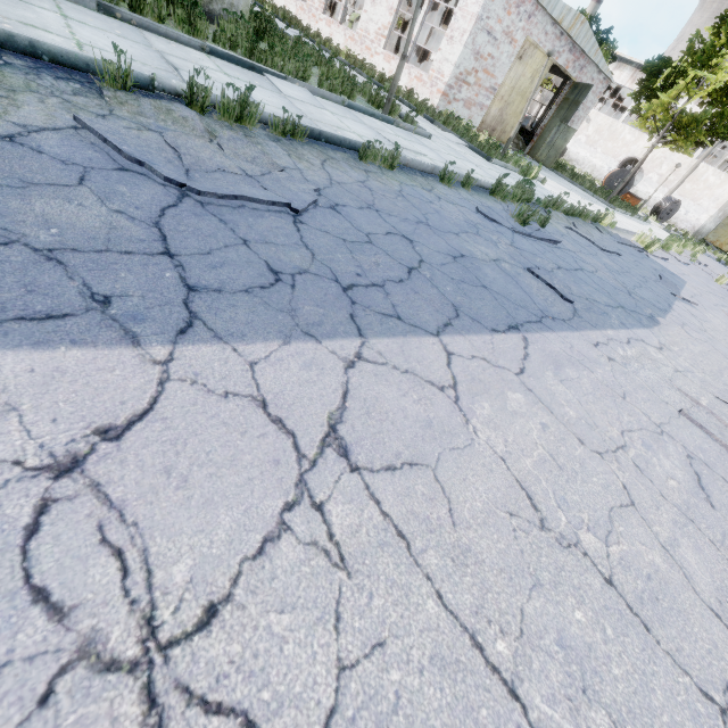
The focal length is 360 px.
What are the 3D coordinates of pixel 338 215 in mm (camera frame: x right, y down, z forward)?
(-246, -1425, 3494)

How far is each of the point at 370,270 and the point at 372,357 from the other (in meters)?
1.08

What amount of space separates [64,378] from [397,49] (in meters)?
37.7

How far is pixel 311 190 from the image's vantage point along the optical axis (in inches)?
140

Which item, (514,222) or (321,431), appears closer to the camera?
(321,431)

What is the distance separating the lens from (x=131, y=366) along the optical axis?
1476 mm

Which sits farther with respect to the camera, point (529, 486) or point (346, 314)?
point (346, 314)

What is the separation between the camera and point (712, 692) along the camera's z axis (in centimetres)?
150

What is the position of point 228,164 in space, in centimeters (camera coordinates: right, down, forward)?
(-122, -179, 327)

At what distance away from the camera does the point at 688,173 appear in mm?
31562

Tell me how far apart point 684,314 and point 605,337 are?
176 inches

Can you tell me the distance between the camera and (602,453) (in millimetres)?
2424

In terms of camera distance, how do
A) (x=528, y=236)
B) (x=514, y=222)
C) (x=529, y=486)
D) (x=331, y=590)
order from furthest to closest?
(x=514, y=222) → (x=528, y=236) → (x=529, y=486) → (x=331, y=590)

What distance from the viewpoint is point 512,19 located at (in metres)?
15.3

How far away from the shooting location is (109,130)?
271cm

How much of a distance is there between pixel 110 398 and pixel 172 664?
0.89m

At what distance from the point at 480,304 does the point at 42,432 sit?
10.3 feet

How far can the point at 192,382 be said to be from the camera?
154 centimetres

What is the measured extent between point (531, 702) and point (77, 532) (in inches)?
59.7

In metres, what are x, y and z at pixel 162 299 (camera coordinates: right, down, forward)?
(-1.00, -0.32, 1.80)

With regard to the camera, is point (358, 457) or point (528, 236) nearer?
point (358, 457)

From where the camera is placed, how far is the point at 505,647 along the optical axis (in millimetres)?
1290

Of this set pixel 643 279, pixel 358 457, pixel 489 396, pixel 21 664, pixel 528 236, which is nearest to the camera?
pixel 21 664
